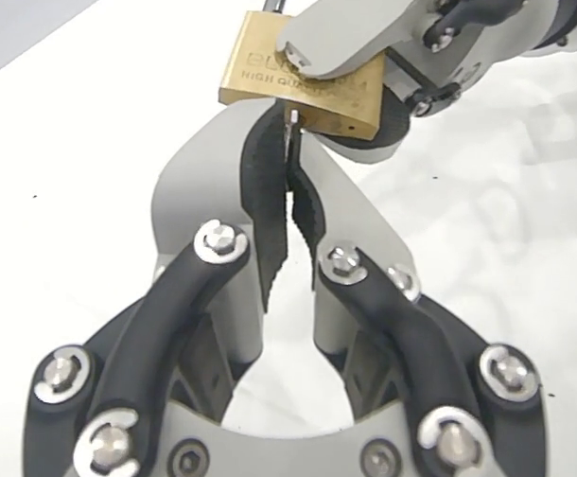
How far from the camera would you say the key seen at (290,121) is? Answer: roughly 0.122 meters
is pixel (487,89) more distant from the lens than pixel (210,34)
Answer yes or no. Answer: no
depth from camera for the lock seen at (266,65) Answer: roughly 0.118 meters
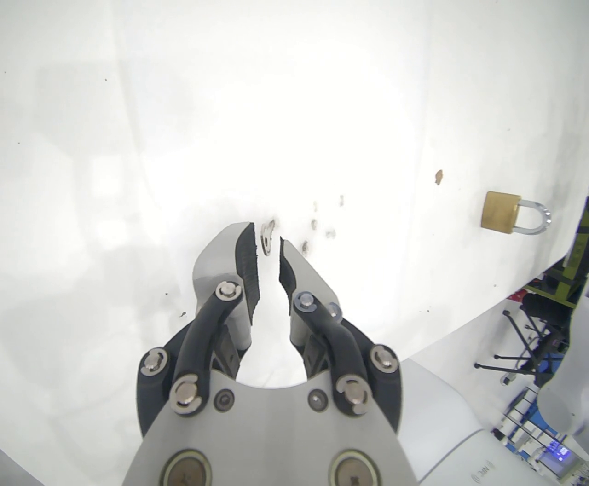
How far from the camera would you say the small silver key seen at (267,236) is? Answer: roughly 0.155 meters
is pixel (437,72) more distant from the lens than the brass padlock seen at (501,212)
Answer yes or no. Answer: no
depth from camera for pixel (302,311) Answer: roughly 0.084 meters
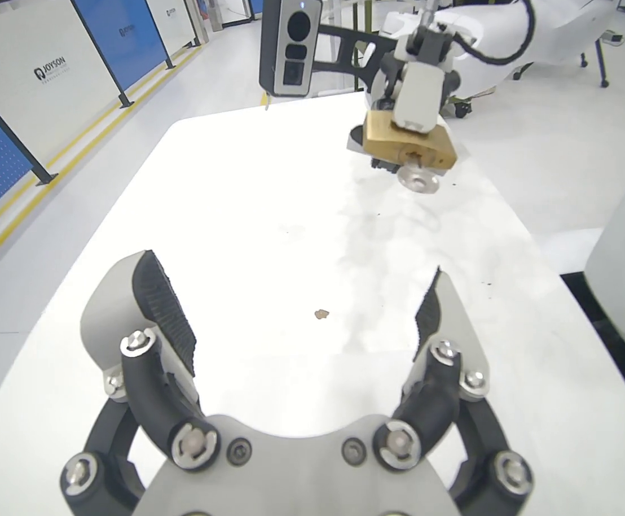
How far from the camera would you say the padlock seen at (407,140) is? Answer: roughly 0.129 meters
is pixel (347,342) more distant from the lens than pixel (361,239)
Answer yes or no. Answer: no
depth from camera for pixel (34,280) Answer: roughly 1.241 meters
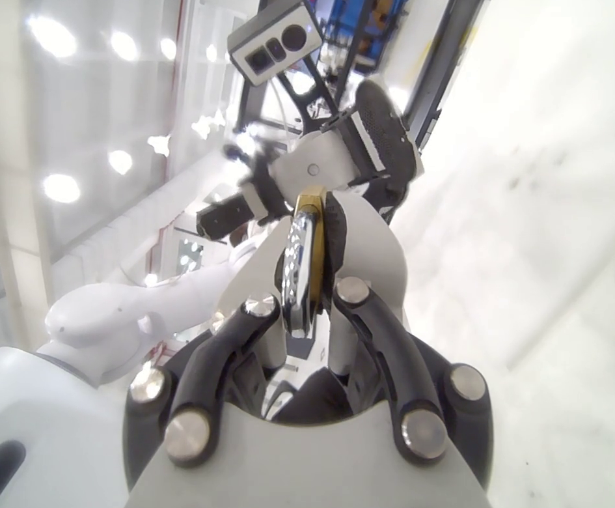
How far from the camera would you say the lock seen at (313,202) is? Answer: roughly 0.118 meters
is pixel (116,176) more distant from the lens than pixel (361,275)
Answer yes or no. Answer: yes
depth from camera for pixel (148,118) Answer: roughly 4.751 meters
